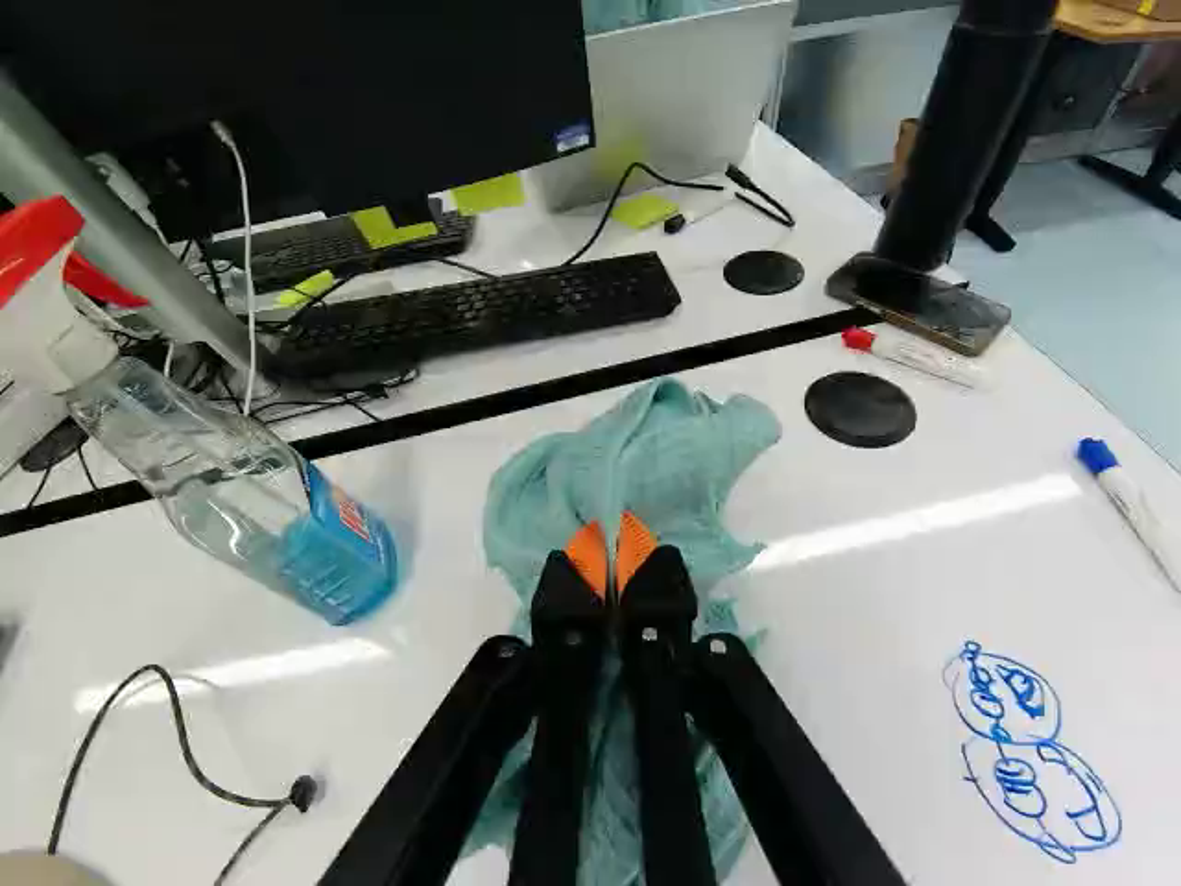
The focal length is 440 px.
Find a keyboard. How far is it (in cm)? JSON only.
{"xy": [382, 333], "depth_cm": 46.6}
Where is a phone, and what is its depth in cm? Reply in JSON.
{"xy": [932, 309], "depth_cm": 43.3}
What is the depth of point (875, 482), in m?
0.34
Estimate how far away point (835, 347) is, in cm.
43.4
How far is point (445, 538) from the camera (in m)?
0.35
